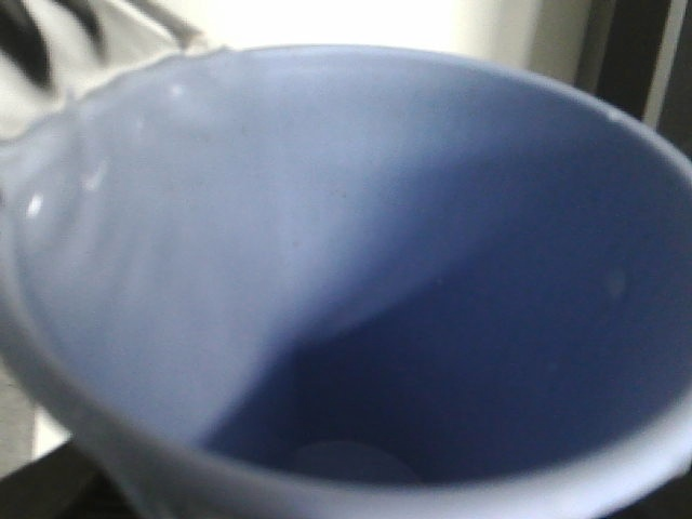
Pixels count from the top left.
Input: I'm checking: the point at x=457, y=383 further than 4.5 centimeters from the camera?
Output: yes
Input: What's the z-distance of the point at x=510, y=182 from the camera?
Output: Somewhere near 8.8 centimeters.
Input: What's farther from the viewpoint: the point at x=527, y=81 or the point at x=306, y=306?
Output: My answer is the point at x=306, y=306.
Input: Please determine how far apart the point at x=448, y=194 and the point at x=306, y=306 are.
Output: 3.7 centimeters or so.
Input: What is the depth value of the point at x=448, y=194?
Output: About 9.6 centimeters.
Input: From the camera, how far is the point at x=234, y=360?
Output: Its depth is about 10.3 centimeters.
